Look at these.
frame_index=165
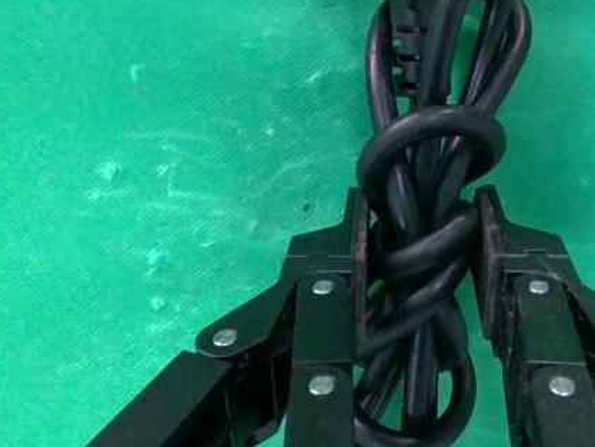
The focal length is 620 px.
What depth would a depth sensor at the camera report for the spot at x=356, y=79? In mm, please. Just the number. 168
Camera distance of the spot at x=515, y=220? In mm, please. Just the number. 166
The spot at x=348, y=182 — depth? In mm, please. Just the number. 174
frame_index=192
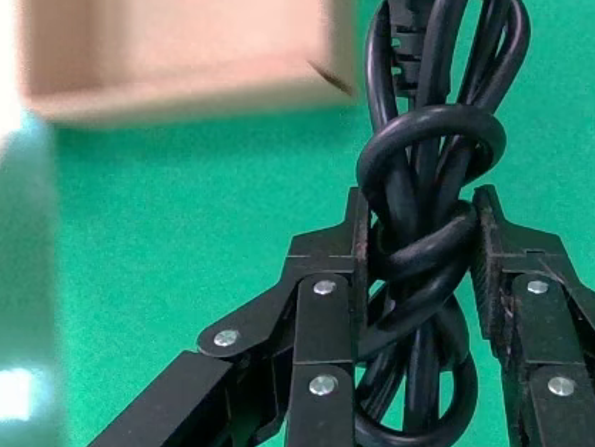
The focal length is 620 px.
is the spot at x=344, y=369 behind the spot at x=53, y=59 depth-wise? no
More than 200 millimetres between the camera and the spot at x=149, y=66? yes
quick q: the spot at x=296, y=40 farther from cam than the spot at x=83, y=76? no
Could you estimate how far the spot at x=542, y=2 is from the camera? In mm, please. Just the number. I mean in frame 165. 155
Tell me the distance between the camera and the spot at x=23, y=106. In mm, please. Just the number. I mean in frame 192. 370
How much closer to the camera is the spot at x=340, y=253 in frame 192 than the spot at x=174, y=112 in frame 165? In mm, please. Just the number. 44
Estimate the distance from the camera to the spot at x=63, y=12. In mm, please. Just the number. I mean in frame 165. 180
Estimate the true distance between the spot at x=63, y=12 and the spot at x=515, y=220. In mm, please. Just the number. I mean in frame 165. 138
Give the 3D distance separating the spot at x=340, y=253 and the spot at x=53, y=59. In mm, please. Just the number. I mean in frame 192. 306
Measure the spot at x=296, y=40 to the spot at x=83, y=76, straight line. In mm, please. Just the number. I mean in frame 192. 139
